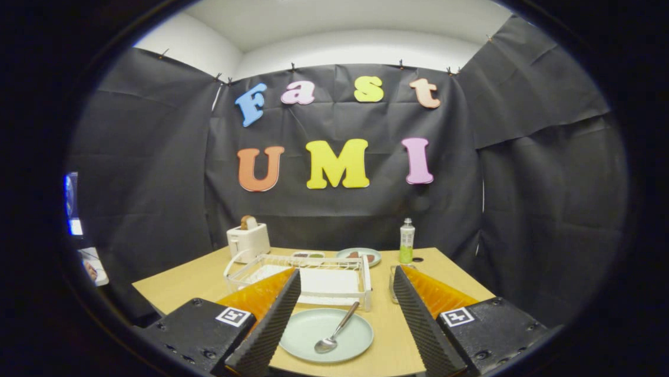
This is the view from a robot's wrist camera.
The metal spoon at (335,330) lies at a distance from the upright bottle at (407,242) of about 50.7 cm.
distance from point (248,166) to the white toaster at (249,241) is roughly 58.6 cm
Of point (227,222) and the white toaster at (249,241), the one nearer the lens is the white toaster at (249,241).
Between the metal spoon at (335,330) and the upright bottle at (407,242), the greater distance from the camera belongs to the upright bottle.
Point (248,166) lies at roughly 108.0 cm from the camera.
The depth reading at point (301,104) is 106.7 cm.
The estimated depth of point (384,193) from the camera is 100.2 cm.
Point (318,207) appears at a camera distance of 103.7 cm.
